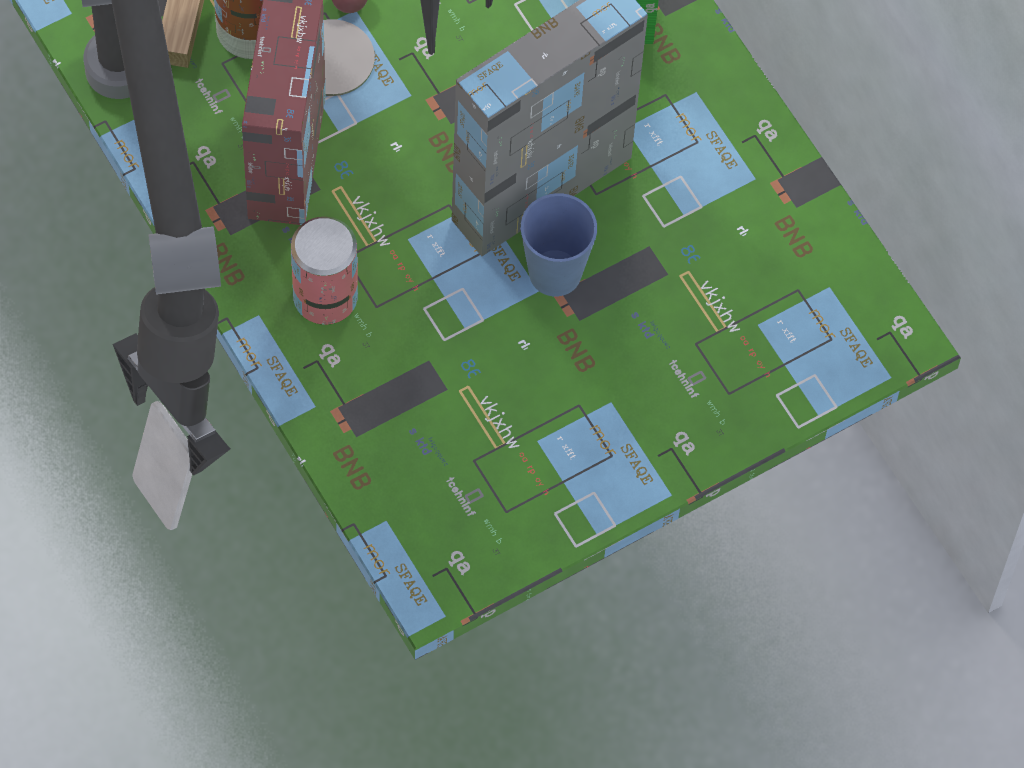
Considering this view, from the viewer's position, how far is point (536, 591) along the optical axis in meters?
4.189

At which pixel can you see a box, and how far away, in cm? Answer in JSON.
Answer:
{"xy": [284, 110], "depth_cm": 415.6}

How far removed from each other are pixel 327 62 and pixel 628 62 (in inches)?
15.51

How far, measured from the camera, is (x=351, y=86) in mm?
4398

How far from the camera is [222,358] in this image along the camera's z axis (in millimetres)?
5259

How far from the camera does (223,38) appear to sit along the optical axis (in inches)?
173.26

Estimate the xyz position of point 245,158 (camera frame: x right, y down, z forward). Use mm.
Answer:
(-268, -227, 4212)

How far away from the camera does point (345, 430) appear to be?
423.7 cm

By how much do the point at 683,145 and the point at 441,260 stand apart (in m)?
0.287

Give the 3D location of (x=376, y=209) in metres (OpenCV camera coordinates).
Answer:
(-0.140, -0.181, 4.343)

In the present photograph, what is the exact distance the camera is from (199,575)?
5.135 meters

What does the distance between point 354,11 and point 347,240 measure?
340 millimetres

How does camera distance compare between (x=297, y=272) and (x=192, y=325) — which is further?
(x=297, y=272)

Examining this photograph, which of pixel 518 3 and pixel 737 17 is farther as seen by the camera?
pixel 737 17

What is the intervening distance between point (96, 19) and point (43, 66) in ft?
3.823

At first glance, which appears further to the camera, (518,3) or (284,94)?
(518,3)

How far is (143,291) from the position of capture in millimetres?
5295

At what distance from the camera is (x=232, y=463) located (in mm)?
5199

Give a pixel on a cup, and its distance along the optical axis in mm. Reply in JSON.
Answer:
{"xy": [557, 242], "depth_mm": 4312}
